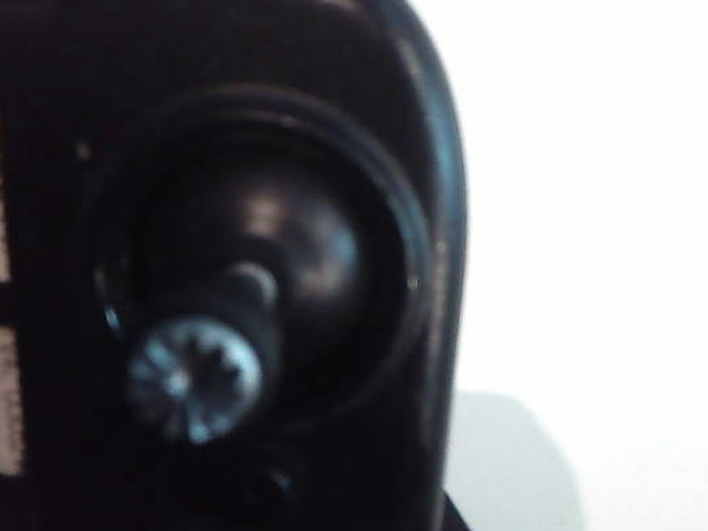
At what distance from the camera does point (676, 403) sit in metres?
0.110

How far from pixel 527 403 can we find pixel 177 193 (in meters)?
0.075

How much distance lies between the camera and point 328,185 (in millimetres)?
67

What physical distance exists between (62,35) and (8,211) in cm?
2.0

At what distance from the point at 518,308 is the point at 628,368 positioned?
23mm

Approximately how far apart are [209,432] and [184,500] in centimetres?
1.6

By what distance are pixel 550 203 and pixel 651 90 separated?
2.2 centimetres

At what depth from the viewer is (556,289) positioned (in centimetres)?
10.3

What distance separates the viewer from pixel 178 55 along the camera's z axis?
63 mm

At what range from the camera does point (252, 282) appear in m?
0.065

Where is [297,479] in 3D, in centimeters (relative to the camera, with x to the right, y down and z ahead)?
(-0.7, 2.6, 7.4)

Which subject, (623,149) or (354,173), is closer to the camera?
(354,173)

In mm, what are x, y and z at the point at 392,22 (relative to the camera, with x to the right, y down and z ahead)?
(4, -27, 66)

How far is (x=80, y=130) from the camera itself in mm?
63

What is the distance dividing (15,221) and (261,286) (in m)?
0.028

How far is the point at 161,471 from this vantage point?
0.073m

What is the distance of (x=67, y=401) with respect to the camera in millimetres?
71

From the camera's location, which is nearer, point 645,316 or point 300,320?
point 300,320

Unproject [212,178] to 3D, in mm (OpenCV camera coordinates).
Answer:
(-15, -9, 66)

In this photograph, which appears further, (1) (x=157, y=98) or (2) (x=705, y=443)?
(2) (x=705, y=443)

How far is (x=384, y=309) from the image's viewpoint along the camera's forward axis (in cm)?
7.0
